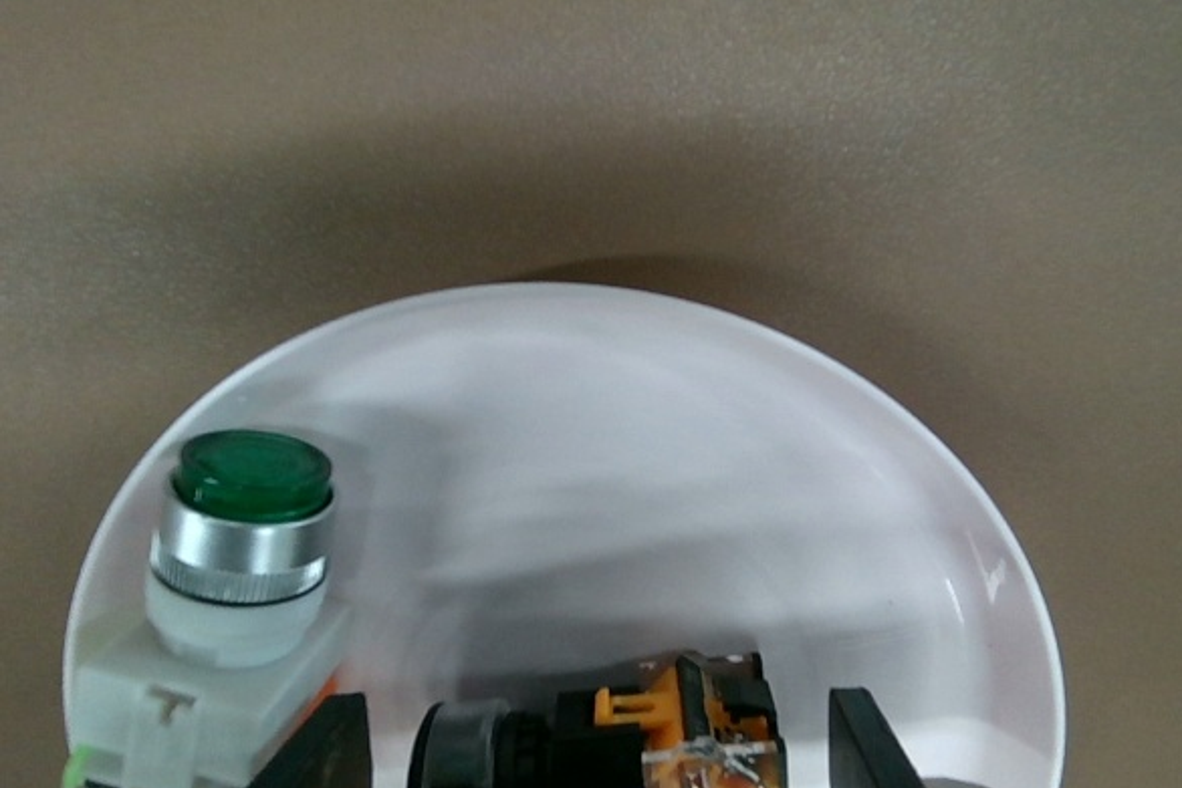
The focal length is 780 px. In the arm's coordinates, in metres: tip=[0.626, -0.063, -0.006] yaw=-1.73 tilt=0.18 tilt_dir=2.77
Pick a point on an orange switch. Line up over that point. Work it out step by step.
Orange switch: at (646, 768)
Spot straight below the gripper: (598, 704)
Gap right in the image ~ 0.012 m
Gap up in the image ~ 0.003 m
Image right, in the arm's axes = (cos(yaw), sin(yaw)) = (cos(-1.73), sin(-1.73)) = (-0.159, -0.987)
Image up, in the arm's axes = (-sin(yaw), cos(yaw)) = (0.987, -0.159)
Move = gap right * image right + gap up * image up = 0.012 * (-0.159, -0.987) + 0.003 * (0.987, -0.159) = (0.001, -0.012) m
New position = tip + move = (0.626, -0.063) + (0.001, -0.012) = (0.627, -0.075) m
Length of the move = sqrt(0.001**2 + (-0.012)**2) = 0.012 m
Already lined up (within 0.02 m)? 0.012 < 0.02, so yes
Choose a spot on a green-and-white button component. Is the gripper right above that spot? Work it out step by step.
Green-and-white button component: at (224, 601)
Spot straight below the gripper: (598, 704)
Gap right in the image ~ -0.056 m
Gap up in the image ~ 0.041 m
Image right, in the arm's axes = (cos(yaw), sin(yaw)) = (cos(-1.73), sin(-1.73)) = (-0.159, -0.987)
Image up, in the arm's axes = (-sin(yaw), cos(yaw)) = (0.987, -0.159)
Move = gap right * image right + gap up * image up = -0.056 * (-0.159, -0.987) + 0.041 * (0.987, -0.159) = (0.049, 0.049) m
New position = tip + move = (0.626, -0.063) + (0.049, 0.049) = (0.675, -0.014) m
Length of the move = sqrt(0.049**2 + 0.049**2) = 0.069 m
Lined up (within 0.02 m)? 0.069 >= 0.02, so no
